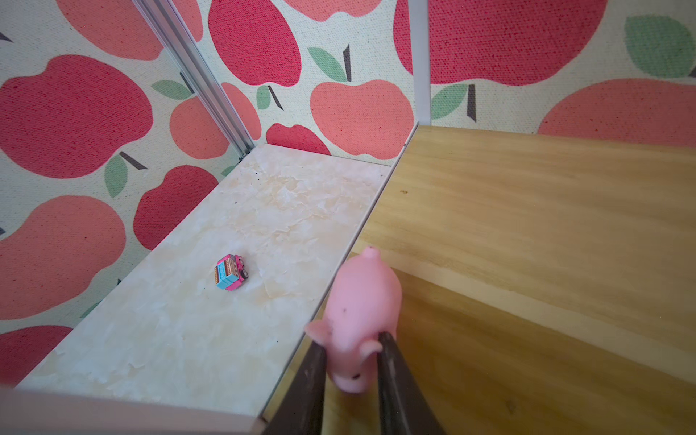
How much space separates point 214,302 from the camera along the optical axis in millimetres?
334

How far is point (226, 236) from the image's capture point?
40.9 centimetres

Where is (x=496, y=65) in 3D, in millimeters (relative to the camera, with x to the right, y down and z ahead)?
(158, -145, 265)

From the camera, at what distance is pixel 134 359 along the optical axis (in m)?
0.310

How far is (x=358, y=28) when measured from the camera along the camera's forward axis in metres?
0.307

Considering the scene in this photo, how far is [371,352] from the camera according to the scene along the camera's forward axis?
0.081 meters

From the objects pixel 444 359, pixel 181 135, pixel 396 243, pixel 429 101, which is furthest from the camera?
pixel 181 135

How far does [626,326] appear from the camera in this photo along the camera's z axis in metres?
0.090

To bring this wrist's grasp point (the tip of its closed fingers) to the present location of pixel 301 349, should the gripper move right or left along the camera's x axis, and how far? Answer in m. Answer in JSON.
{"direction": "left", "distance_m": 0.022}

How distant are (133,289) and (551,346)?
518mm

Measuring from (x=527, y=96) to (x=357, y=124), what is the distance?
233mm

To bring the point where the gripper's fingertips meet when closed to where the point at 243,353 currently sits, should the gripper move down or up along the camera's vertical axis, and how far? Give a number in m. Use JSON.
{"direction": "down", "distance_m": 0.109}

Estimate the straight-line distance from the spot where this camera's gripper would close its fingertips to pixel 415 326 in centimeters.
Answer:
3.1

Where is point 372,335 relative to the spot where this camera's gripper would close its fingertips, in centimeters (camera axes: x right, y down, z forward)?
(0.8, -0.9, -1.0)

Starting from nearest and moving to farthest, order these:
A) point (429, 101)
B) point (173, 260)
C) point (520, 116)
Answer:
1. point (429, 101)
2. point (520, 116)
3. point (173, 260)

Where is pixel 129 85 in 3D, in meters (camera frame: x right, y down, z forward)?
(-0.378, -0.193, 0.413)

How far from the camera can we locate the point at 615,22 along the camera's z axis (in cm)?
20.7

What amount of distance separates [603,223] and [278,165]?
0.475m

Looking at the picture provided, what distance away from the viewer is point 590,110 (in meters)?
0.254

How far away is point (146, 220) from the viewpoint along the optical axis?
1.551 feet

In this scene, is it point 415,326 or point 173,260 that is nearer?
point 415,326

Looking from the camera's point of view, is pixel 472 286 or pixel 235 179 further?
pixel 235 179

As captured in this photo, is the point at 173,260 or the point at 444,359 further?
the point at 173,260

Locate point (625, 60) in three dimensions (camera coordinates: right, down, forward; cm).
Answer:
(24.7, -12.3, 21.9)

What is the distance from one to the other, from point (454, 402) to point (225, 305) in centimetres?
32.2

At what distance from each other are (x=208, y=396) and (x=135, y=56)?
1.657ft

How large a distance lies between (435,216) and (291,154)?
1.388 feet
